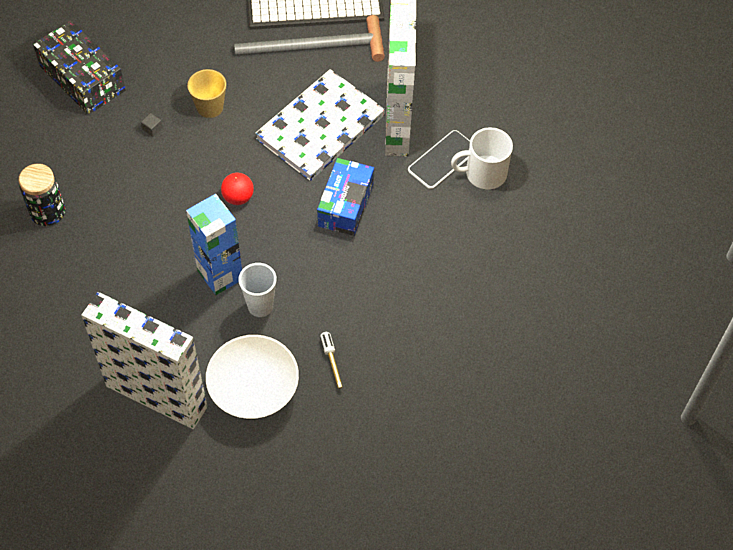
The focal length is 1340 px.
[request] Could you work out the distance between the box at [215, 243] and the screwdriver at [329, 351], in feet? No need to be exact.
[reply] 1 ft.
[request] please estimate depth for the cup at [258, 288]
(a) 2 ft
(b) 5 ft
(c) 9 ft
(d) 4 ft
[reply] (c)
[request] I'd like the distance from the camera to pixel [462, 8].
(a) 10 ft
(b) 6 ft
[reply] (a)
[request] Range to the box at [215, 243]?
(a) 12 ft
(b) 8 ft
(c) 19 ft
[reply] (b)
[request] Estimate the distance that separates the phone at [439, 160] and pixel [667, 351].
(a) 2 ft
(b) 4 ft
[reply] (a)
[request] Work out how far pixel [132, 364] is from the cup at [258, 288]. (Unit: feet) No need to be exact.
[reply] 1 ft.
